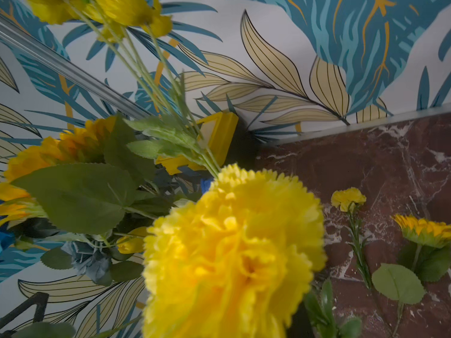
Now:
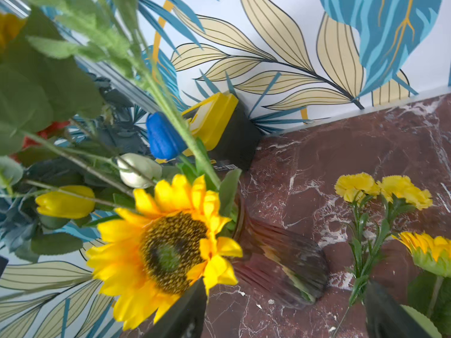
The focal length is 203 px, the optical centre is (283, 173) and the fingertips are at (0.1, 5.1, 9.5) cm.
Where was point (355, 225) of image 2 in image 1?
[351, 228]
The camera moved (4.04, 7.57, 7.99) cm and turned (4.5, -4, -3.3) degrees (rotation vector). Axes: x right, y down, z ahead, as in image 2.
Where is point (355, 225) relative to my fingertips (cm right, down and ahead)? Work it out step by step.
Match in image 1: (351, 228)
Lens distortion: small, but non-square pixels can throw off triangulation
Depth ≈ 33.6 cm
Right of the camera ≈ 11.9 cm
Down from the camera ≈ 8.1 cm
Offset = (right, down, depth) - fingertips = (11.9, 8.1, 33.6) - (0.1, 5.1, 9.5) = (11.8, 3.0, 24.1) cm
Is that point where the fingertips would close? no
